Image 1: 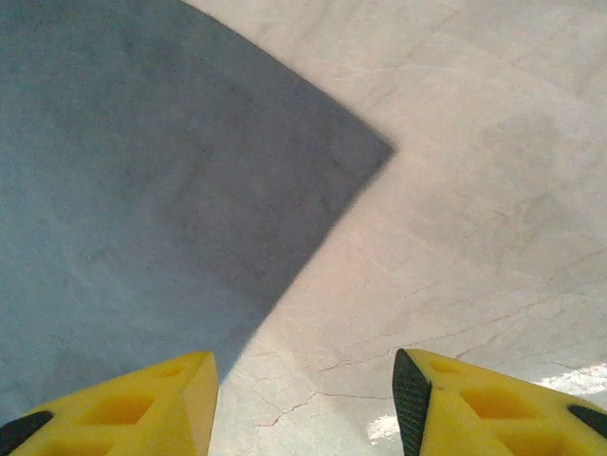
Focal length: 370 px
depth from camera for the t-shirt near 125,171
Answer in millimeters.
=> About 282 mm.
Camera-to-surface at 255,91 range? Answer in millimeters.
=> About 215 mm.
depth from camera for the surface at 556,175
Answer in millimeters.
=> About 154 mm.
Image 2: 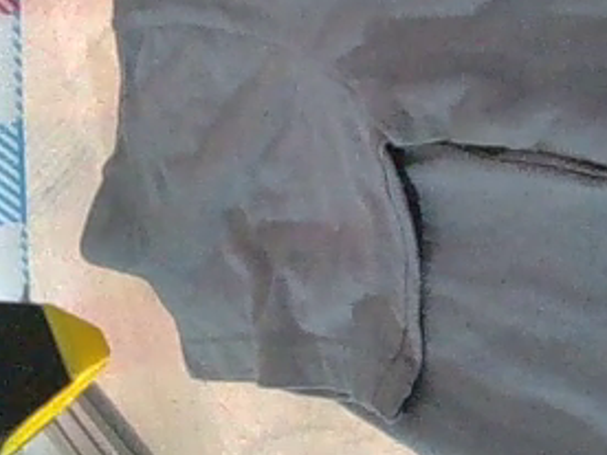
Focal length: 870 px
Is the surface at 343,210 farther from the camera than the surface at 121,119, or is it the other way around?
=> The surface at 121,119.
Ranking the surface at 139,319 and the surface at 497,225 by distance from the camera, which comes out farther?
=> The surface at 139,319.
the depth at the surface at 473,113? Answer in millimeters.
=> About 264 mm.
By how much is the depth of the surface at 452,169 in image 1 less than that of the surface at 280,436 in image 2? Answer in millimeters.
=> 240 mm.
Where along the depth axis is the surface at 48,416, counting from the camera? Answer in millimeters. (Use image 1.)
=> About 62 mm.
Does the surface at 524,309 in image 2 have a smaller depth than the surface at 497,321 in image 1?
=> Nope.
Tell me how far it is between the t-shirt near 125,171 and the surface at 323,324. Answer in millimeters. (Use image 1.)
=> About 188 mm.
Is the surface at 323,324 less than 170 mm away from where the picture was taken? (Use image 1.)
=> Nope.
